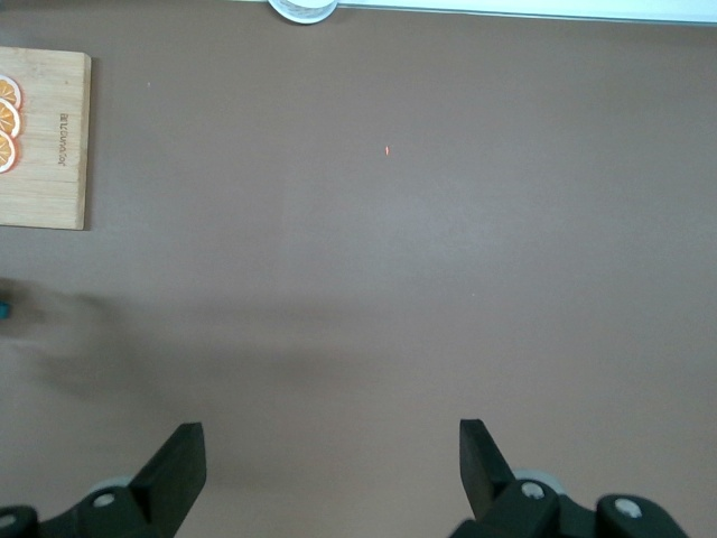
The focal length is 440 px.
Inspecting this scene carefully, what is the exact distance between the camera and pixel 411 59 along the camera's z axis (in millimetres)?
587

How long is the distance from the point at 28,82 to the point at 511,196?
2.187 ft

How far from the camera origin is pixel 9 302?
0.603 meters

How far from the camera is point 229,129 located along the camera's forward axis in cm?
59.2

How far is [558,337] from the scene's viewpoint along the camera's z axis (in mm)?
599

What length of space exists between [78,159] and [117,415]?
35.7 centimetres

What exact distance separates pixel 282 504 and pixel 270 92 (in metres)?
0.576

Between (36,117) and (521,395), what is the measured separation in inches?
29.95

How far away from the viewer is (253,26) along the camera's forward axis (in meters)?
0.587

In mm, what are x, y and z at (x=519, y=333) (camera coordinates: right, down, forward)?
(219, 87, 599)

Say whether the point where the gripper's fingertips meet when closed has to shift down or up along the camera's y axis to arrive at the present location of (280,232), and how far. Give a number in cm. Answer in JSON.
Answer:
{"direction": "up", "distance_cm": 11.2}

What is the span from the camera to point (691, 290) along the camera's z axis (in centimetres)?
59.5

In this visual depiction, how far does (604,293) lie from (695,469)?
11.05 inches

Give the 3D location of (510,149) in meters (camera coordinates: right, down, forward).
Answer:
(0.204, -0.166, 0.590)

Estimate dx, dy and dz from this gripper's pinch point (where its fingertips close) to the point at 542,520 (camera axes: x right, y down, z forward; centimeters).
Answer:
(5.0, -0.5, -7.0)

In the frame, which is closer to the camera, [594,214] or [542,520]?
[542,520]

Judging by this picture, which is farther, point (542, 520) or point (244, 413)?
point (244, 413)

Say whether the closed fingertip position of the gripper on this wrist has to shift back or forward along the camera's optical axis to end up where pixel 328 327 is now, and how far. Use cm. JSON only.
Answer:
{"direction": "forward", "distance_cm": 43.7}

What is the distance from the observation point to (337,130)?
0.591 metres

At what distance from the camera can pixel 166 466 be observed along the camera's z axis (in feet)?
0.394

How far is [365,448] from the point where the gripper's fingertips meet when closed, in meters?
0.482

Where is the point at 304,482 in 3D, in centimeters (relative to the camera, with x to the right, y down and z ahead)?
(-8.1, 29.9, 60.9)

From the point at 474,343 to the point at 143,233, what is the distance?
0.483 metres

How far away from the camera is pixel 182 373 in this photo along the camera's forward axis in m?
0.605
